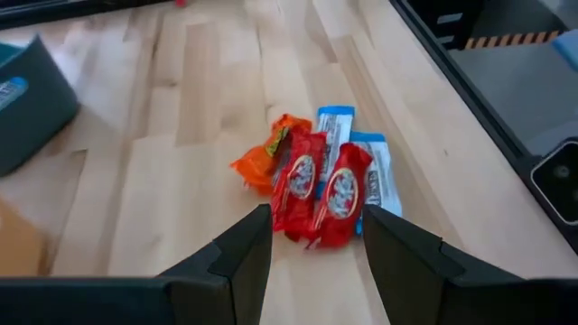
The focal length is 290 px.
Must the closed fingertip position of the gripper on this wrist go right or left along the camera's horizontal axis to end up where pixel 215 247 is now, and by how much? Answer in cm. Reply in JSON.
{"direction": "left", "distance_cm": 2.9}

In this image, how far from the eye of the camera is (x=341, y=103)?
0.287 meters

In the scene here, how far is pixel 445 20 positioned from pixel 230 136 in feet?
1.626

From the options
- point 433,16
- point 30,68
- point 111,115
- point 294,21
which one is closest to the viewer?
point 30,68

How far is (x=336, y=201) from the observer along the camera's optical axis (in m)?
0.200

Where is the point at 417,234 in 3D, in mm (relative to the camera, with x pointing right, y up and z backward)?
(34, -19, -80)

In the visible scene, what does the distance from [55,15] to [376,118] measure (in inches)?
19.60

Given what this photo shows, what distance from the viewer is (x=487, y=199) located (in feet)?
0.707

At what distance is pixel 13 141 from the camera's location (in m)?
0.259

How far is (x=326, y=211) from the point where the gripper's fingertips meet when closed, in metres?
0.088

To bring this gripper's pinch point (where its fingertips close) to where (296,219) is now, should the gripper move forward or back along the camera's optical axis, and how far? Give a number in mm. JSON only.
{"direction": "forward", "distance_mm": 99}

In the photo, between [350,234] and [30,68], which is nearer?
[350,234]

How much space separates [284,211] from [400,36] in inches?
10.33

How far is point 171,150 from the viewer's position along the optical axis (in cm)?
27.3

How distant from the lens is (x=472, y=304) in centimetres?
5.1

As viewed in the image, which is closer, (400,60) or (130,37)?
(400,60)

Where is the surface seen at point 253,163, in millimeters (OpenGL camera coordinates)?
(-30, 1, -230)

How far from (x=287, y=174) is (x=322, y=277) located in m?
0.077

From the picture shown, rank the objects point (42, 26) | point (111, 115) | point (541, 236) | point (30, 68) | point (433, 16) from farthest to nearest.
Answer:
point (433, 16) → point (42, 26) → point (111, 115) → point (30, 68) → point (541, 236)

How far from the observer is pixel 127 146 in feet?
0.918

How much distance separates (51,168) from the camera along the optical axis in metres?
0.273

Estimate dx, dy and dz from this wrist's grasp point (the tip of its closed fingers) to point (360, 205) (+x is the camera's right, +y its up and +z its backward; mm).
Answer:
(38, -9, -94)

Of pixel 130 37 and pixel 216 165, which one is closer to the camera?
pixel 216 165

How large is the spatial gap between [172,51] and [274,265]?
300mm

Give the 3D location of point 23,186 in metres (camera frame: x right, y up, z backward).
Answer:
(-0.244, -0.019, -0.263)

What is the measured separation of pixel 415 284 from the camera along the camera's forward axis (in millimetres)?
69

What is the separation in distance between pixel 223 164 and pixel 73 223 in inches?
5.11
